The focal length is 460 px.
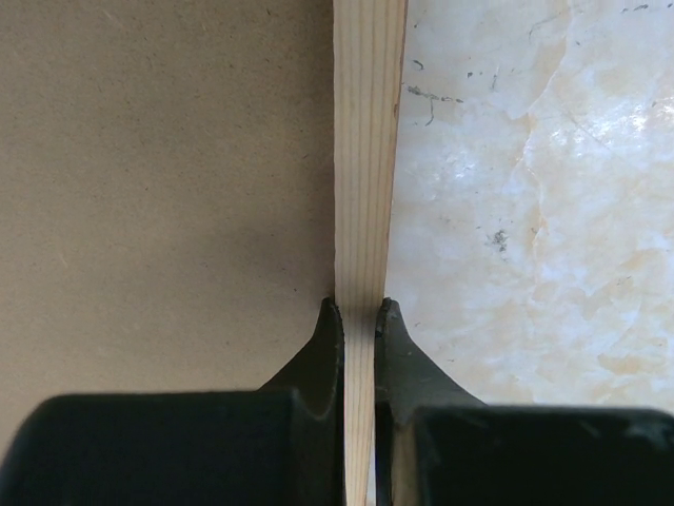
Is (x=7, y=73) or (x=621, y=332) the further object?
(x=621, y=332)

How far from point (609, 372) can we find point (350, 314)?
0.162 m

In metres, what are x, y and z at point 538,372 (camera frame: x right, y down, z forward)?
(0.100, 0.059, 0.219)

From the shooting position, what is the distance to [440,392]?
0.077 meters

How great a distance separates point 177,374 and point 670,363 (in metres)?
0.239

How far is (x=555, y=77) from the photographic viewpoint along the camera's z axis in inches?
5.22

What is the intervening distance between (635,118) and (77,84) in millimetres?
178

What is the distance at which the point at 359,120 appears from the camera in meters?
0.111

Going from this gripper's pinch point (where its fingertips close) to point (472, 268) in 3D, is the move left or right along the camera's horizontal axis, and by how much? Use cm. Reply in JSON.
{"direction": "right", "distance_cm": 4.6}

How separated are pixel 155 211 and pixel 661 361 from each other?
234mm

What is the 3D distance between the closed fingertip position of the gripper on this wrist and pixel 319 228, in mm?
39

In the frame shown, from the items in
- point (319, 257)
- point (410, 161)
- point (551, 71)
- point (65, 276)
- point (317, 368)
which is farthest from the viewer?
point (65, 276)

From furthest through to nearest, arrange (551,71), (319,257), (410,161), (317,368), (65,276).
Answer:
(65,276)
(319,257)
(410,161)
(551,71)
(317,368)

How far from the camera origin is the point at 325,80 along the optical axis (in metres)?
0.138

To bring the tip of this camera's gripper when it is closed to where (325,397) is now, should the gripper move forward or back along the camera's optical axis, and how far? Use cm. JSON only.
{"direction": "back", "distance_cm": 7.3}

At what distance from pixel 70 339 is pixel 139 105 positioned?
13.4 cm

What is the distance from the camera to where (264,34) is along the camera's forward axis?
13.3cm

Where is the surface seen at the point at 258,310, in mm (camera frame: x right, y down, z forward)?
(-34, 25, 200)

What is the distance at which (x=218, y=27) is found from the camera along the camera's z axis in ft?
0.437

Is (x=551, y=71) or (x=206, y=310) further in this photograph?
(x=206, y=310)

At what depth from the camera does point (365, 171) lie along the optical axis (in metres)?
0.117

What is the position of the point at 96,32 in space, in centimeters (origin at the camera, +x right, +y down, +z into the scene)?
(-7.1, -6.6, 13.9)

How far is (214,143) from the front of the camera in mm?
156

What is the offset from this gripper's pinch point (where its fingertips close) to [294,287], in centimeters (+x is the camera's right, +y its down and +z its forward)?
(-2.7, -0.5, 4.1)

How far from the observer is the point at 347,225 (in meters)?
0.126

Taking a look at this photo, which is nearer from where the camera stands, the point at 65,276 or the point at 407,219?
the point at 407,219

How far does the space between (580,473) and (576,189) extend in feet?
0.482
